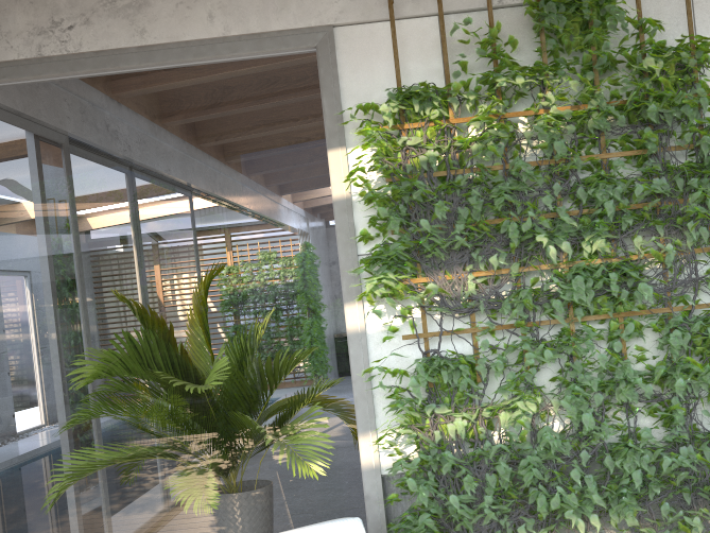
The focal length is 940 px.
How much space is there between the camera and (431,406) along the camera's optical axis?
3.81m

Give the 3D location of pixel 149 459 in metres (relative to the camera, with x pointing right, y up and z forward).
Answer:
(-0.88, -0.83, 4.08)

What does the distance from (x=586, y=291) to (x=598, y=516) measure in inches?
35.4

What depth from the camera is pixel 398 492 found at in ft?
13.2

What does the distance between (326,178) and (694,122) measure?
1568mm

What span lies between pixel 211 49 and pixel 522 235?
152cm

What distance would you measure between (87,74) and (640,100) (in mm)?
2318

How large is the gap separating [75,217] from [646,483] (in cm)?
265

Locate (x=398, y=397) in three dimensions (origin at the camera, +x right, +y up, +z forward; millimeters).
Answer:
(179, -537, 3833)

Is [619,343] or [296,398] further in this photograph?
[296,398]

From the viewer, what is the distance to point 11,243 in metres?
4.15

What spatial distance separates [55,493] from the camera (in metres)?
4.11

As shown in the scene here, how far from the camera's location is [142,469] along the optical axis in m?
4.08

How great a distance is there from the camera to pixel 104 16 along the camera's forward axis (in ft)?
13.4

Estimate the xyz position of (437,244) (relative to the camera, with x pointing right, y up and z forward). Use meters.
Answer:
(0.34, 0.09, 3.82)

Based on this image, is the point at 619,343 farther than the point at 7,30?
No

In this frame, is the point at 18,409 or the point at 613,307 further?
the point at 18,409

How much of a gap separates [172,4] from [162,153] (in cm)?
62

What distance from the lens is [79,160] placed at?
4138 millimetres

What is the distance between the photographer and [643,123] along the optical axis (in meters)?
3.82

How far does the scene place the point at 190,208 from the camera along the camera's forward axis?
409 centimetres
